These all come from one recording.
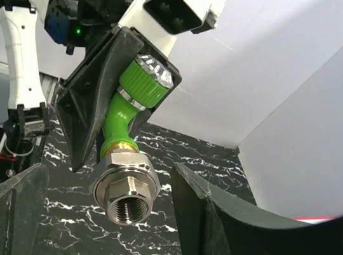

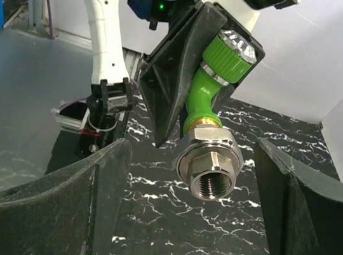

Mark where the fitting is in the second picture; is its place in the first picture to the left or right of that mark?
left
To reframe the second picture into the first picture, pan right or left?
right
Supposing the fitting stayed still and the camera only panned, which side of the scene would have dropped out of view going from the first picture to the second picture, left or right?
right
